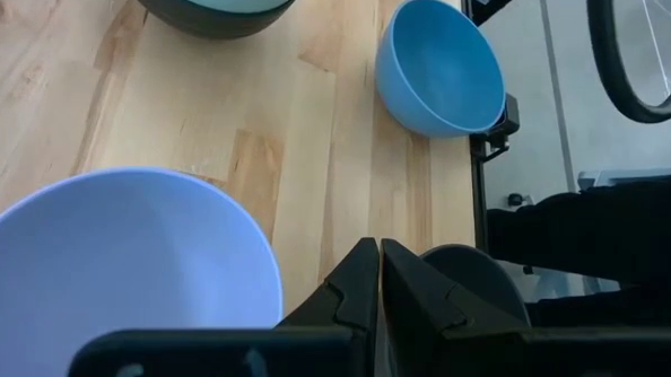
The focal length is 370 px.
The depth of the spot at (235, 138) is 31 cm.
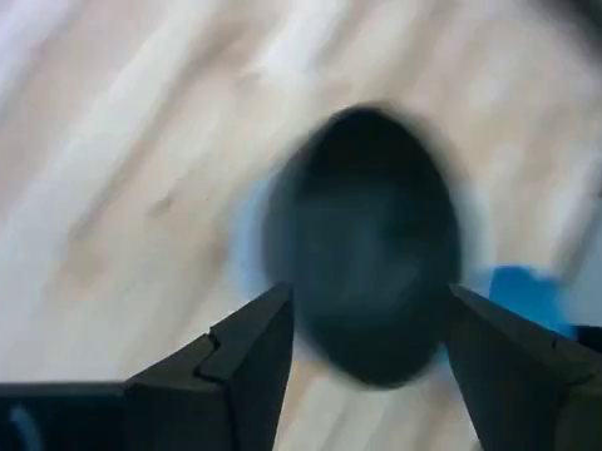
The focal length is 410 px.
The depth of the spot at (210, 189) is 39 cm.
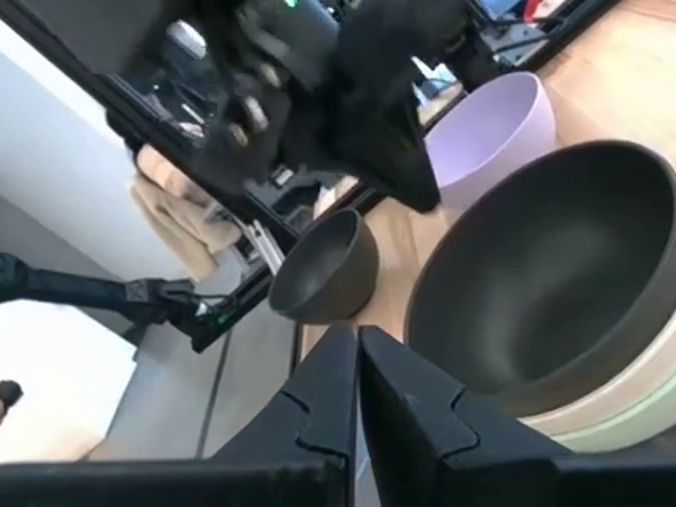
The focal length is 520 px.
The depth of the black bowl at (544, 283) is 31 cm.
